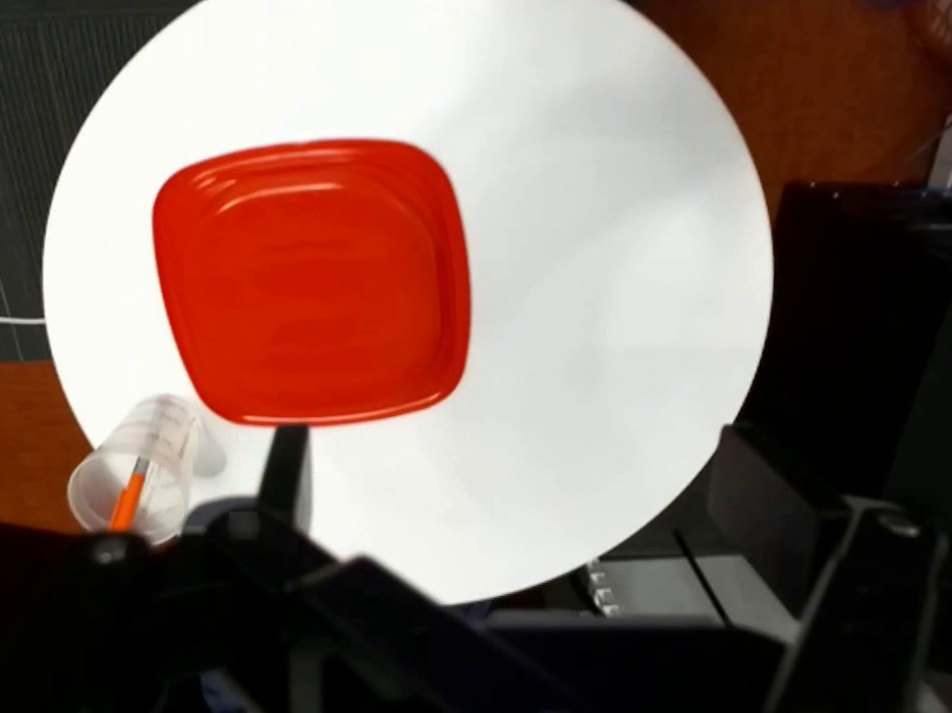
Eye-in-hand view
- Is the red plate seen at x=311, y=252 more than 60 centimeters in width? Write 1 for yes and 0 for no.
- 0
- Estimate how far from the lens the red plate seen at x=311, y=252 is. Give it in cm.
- 60.1 centimeters
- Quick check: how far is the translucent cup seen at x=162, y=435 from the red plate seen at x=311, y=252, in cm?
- 18.9 centimeters
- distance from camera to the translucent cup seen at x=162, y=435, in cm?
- 59.7 centimeters
